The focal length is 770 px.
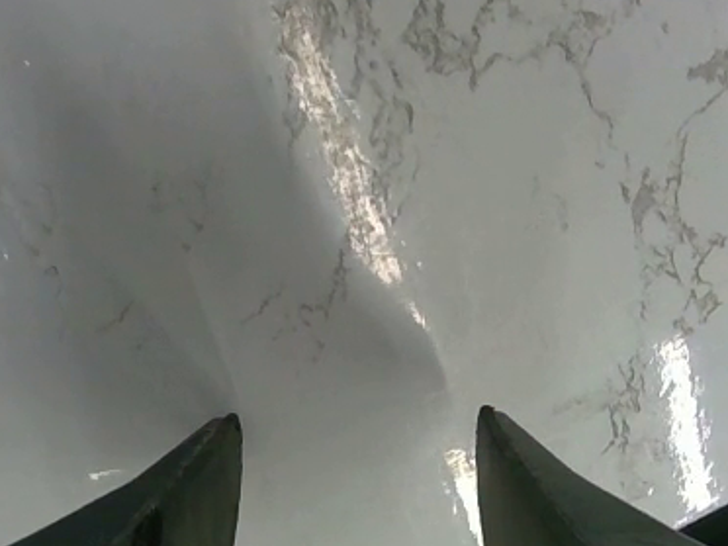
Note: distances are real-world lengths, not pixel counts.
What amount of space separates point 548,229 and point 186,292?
7.3 cm

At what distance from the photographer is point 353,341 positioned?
15.2cm

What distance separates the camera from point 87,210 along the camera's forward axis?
130 millimetres

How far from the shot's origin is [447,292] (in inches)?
6.09

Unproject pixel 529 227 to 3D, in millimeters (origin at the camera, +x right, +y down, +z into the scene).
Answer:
(33, -9, 156)

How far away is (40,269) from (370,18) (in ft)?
0.233

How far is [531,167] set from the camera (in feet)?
0.498

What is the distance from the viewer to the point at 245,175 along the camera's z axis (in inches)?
5.37

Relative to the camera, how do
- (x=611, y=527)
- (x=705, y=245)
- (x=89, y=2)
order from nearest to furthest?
(x=611, y=527), (x=89, y=2), (x=705, y=245)

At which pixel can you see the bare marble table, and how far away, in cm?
(607,159), 15.6 cm

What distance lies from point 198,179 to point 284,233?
0.72 inches

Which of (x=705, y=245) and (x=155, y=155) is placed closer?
(x=155, y=155)

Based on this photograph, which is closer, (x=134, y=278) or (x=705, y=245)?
(x=134, y=278)

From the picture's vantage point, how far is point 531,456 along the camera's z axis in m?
0.116

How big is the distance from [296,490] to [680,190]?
10.3cm

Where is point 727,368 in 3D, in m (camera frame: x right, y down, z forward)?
(0.087, 0.023, 0.182)

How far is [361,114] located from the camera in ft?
0.456

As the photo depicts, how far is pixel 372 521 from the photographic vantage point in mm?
166
